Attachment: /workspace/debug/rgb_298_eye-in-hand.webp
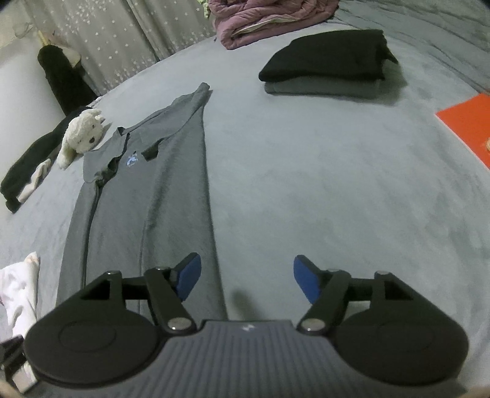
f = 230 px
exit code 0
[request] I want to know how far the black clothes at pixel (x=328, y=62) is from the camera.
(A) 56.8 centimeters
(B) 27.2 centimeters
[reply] B
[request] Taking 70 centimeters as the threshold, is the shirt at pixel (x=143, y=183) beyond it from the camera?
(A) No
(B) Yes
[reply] A
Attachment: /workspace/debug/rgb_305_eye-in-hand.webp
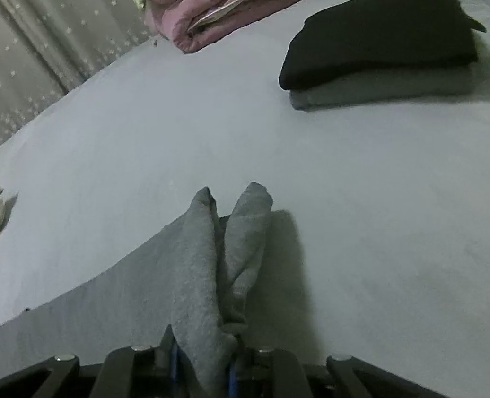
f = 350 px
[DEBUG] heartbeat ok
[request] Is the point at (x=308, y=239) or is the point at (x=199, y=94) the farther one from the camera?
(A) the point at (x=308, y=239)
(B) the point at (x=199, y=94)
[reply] B
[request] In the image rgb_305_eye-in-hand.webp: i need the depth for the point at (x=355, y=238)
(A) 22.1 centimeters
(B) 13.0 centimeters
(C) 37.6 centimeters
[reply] A
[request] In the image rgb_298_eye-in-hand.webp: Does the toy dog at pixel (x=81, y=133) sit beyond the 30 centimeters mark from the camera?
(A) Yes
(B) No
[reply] A
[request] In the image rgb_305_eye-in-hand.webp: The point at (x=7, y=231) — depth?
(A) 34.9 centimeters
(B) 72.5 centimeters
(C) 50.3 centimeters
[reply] C
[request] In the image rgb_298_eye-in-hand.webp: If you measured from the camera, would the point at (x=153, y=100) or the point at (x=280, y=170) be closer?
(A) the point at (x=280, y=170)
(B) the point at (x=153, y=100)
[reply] A
